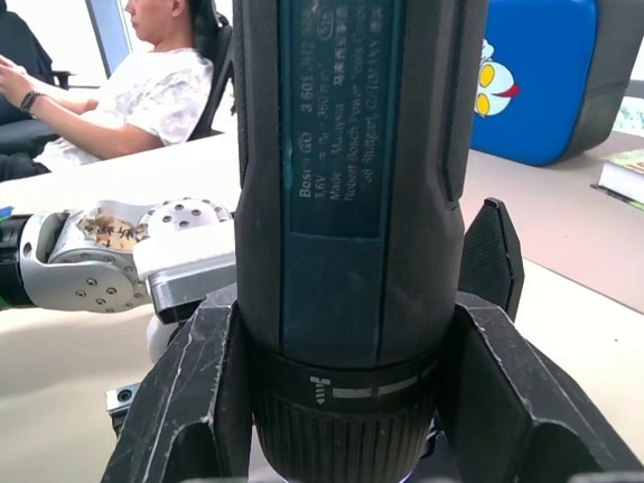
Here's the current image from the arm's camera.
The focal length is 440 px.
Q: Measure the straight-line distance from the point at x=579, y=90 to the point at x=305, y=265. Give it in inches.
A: 20.8 inches
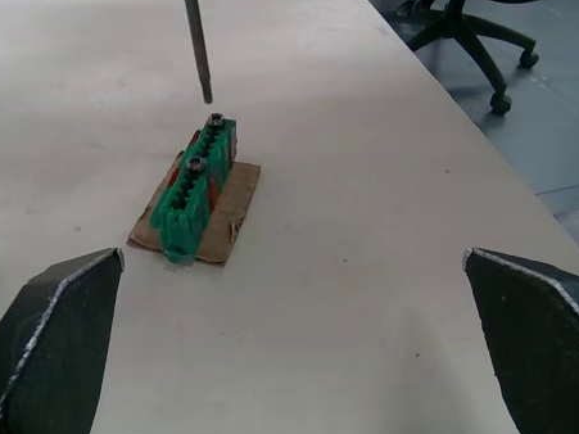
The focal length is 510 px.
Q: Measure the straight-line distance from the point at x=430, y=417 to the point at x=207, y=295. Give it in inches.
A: 2.2 inches
